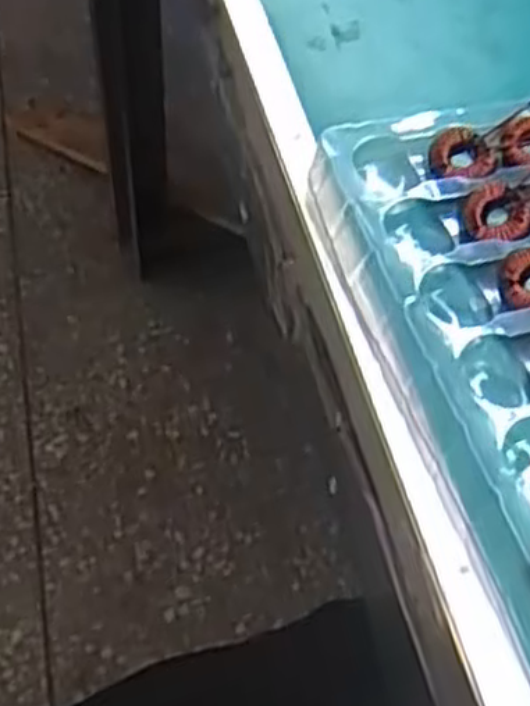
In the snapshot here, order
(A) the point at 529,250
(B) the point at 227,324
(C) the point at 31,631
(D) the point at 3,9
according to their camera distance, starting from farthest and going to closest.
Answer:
(D) the point at 3,9 → (B) the point at 227,324 → (C) the point at 31,631 → (A) the point at 529,250

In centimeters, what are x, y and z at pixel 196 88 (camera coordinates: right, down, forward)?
(-8.3, -31.9, 116.7)

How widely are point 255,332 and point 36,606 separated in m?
0.388

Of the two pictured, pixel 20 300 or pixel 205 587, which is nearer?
pixel 205 587

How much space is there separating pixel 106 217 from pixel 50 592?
1.629 ft

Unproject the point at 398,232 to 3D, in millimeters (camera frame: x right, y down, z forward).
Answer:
(52, -47, 379)

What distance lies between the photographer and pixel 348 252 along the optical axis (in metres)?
0.375

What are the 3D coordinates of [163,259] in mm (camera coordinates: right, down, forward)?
(-129, -122, 1273)

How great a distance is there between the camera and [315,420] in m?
1.154

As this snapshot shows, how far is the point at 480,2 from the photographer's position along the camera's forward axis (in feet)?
1.627

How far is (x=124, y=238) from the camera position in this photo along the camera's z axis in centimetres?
130.2

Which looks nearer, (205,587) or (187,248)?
(205,587)

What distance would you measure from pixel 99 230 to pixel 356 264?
990 millimetres

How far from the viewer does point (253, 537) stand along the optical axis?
3.603 feet

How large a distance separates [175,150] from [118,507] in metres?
0.439

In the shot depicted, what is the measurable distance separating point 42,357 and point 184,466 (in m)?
0.224

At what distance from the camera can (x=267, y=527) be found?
1114 mm

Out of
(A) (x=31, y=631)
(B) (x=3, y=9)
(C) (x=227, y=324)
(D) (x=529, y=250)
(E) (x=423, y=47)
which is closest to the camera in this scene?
(D) (x=529, y=250)

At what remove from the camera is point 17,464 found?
1.131 meters

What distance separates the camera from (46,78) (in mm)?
1497

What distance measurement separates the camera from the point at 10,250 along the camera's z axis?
51.52 inches

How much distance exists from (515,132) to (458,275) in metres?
0.079
